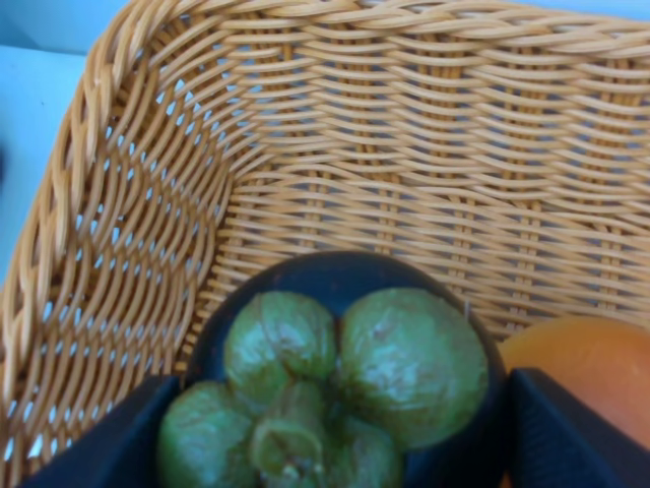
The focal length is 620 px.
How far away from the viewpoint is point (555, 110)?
18.2 cm

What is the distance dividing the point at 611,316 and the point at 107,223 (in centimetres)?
15.4

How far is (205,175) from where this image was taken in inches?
8.23

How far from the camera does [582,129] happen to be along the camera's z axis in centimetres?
18.4

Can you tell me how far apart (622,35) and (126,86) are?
13.5cm

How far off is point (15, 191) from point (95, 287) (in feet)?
0.342

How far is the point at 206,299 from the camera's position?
210 millimetres

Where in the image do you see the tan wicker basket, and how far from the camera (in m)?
(305, 121), 0.209 m

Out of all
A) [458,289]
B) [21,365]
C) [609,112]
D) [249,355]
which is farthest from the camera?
[458,289]

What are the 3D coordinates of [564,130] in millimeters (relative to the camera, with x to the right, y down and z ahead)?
(71, -34, 187)

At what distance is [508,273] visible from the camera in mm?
203

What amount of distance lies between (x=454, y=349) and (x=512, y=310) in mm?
114

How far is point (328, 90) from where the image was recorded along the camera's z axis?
19.9cm

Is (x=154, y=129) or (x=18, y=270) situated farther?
(x=154, y=129)

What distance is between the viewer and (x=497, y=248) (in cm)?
20.5

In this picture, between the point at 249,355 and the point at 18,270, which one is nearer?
the point at 249,355

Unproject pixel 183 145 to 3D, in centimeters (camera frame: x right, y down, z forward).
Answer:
(-4.6, -3.2, 19.9)

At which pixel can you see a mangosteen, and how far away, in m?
(346,377), 0.092 m

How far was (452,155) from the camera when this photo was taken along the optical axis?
0.205 meters
